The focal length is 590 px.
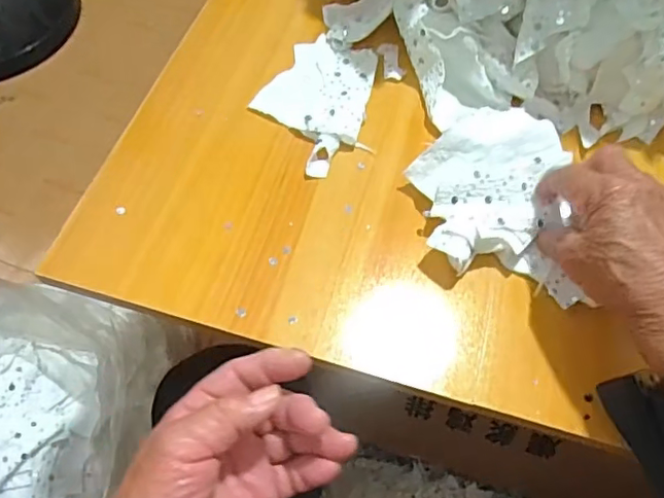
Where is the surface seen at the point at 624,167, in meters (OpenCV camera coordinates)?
(0.180, -0.050, 0.363)

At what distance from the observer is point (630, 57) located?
44.0 cm

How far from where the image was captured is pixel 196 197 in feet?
1.408

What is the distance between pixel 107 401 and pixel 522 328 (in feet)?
1.284

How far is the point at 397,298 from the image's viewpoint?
1.314 feet

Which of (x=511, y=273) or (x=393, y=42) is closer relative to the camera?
(x=511, y=273)

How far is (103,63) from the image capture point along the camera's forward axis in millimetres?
1129

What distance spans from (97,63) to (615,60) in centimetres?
97.4

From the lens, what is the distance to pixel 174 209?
423 mm

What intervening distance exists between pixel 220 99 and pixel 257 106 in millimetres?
31

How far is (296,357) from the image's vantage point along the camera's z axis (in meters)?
0.329

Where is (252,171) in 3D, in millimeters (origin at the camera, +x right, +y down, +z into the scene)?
(-59, -58, 441)

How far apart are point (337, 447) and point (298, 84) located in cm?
29.2

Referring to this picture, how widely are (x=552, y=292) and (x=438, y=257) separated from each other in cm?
7.9

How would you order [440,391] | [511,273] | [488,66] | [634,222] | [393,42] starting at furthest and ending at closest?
[393,42]
[488,66]
[511,273]
[440,391]
[634,222]

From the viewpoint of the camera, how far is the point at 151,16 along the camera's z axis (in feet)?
3.851

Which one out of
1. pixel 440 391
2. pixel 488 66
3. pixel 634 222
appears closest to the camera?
pixel 634 222

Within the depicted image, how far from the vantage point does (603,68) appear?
449mm

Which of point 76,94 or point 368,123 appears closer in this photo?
point 368,123

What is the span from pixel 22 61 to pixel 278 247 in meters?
0.940

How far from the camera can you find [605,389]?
0.354 metres

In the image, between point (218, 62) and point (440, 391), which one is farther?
point (218, 62)

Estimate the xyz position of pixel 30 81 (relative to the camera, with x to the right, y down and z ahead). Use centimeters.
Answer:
(-56.0, -31.1, 109.3)
